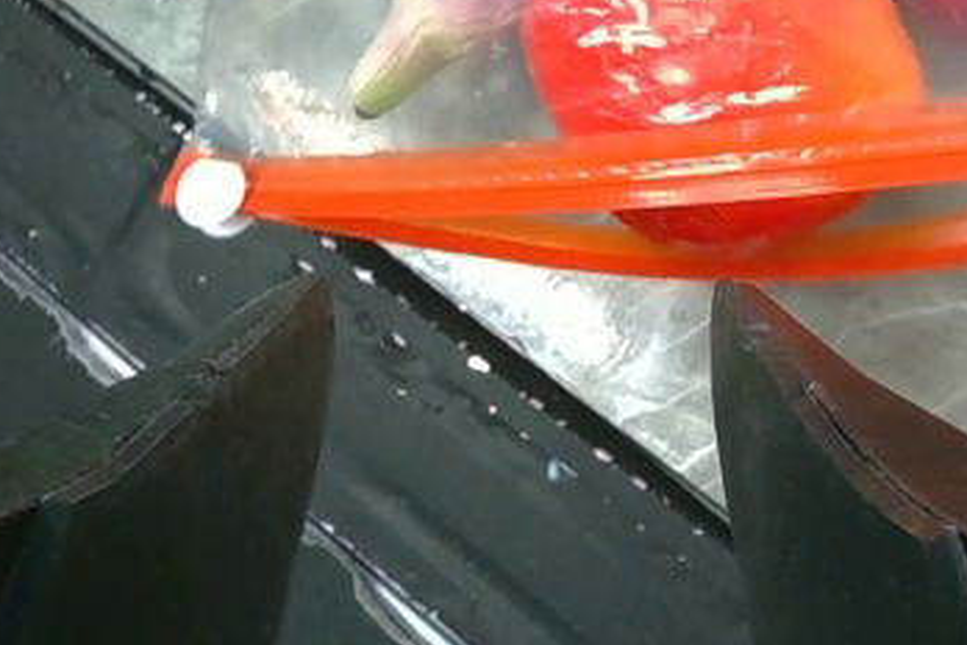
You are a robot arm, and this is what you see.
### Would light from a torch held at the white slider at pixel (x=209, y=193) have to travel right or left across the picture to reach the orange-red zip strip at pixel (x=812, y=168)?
Right

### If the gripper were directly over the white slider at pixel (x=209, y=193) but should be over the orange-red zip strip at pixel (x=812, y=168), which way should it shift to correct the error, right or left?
Right

